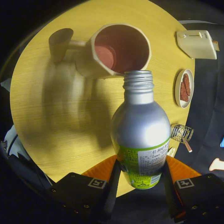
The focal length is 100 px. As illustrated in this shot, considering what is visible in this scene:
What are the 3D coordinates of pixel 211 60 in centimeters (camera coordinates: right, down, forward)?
(61.6, -43.8, 34.4)

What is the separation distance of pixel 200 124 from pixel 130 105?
70.9cm

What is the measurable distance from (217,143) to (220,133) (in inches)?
3.53

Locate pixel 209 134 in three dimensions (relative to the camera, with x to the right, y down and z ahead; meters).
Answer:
(0.635, 0.173, 0.429)

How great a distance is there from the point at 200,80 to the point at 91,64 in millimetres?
712

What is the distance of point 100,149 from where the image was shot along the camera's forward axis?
0.279 m

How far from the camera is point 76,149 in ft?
0.815

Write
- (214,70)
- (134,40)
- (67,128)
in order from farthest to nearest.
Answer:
(214,70) → (67,128) → (134,40)

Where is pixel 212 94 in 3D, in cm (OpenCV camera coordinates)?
(61.7, -14.4, 40.4)

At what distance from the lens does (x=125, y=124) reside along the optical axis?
8.3cm

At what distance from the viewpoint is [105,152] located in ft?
0.945

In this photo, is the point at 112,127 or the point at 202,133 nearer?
the point at 112,127

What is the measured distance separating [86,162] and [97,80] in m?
0.261

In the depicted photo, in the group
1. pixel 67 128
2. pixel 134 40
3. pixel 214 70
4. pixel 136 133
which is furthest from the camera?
pixel 214 70

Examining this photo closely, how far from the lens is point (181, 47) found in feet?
0.968

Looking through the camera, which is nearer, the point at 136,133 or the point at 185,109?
the point at 136,133

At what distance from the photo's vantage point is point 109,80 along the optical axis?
0.240 meters

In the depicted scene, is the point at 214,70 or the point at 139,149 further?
the point at 214,70

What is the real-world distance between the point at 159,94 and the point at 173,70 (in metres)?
0.148

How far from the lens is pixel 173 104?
15.07 inches

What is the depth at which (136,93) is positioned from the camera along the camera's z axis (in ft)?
0.268

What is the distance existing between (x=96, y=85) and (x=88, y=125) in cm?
11.1

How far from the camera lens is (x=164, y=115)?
0.277 ft
